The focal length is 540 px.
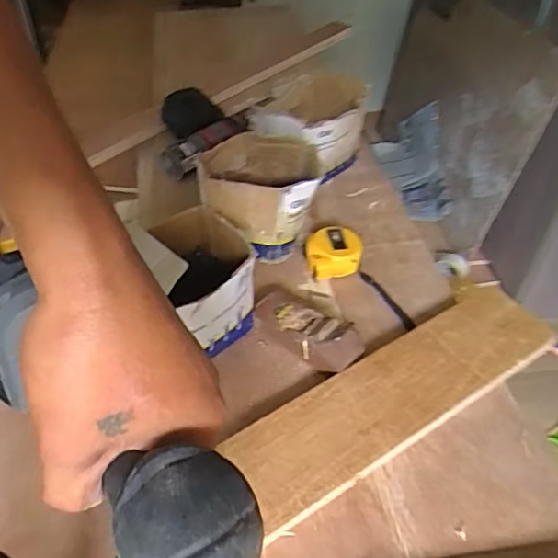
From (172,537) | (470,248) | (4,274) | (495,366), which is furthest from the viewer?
(470,248)

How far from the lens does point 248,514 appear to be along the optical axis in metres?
0.196

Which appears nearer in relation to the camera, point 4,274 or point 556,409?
point 4,274

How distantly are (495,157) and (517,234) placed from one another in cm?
22.3

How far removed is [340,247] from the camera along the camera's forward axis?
1.951ft

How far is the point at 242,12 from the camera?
1.198 meters

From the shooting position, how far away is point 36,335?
203mm

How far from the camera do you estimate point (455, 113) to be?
1660 mm

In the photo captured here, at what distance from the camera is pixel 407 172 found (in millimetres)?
1983

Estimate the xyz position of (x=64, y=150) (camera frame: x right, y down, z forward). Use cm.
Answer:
(-9.0, -5.4, 21.6)

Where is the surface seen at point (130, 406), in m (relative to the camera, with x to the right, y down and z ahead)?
(-0.058, 0.050, 0.210)

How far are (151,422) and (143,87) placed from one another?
1750 mm

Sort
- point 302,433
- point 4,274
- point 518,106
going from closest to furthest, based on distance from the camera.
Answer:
point 4,274 < point 302,433 < point 518,106

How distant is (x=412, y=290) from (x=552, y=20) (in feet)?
3.709

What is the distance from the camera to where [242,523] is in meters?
0.191

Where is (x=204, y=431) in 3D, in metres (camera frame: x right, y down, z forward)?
(-0.032, 0.065, 0.229)

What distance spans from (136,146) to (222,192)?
0.316 metres

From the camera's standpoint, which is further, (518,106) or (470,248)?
(470,248)

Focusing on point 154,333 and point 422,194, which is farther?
point 422,194

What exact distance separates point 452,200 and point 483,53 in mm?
455

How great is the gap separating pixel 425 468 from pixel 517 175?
1228mm

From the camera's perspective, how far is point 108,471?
224mm

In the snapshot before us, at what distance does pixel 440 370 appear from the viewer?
50.3cm
